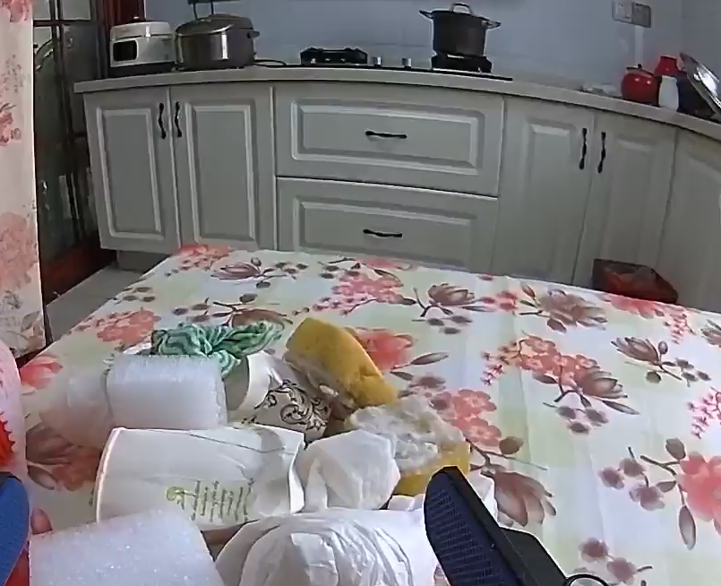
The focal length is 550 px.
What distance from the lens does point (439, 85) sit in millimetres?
1618

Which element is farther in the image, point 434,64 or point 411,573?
point 434,64

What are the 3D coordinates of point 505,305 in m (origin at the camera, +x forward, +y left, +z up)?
(0.525, -0.142, -0.011)

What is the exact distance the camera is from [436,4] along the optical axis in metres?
1.98

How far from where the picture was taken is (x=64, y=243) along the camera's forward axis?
83.42 inches

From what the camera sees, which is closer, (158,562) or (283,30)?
(158,562)

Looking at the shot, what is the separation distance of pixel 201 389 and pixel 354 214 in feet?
5.33

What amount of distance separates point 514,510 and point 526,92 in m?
1.54

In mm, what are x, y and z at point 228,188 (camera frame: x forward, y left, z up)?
(1887, 453, 372)

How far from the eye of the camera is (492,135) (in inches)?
65.23

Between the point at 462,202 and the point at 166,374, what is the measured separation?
1.61 metres

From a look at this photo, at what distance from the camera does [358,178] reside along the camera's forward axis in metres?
1.79

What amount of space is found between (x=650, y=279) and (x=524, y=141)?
0.57m

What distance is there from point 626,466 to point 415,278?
30.8cm

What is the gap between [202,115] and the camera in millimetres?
1791

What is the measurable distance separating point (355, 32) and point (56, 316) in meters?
1.61

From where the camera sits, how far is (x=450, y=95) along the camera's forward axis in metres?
1.64

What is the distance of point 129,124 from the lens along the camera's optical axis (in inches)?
72.52

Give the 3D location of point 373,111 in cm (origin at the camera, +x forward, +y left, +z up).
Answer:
(170.0, -5.8, 57.3)

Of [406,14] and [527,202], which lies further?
[406,14]

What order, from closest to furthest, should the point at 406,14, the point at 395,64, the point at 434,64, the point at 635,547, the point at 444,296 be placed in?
the point at 635,547
the point at 444,296
the point at 395,64
the point at 434,64
the point at 406,14

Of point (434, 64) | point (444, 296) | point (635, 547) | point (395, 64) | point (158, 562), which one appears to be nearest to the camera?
point (158, 562)

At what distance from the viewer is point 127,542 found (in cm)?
17.4
